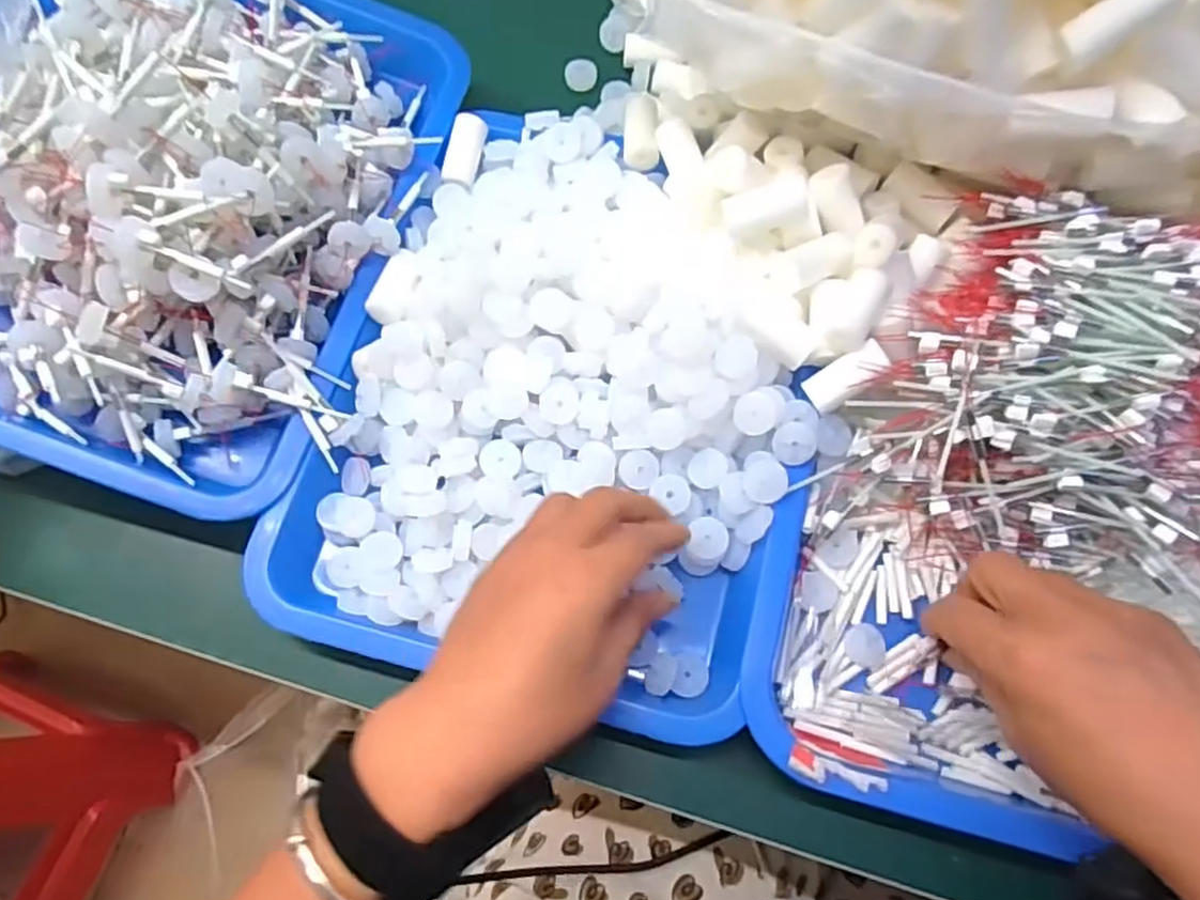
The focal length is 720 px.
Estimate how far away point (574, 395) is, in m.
0.354
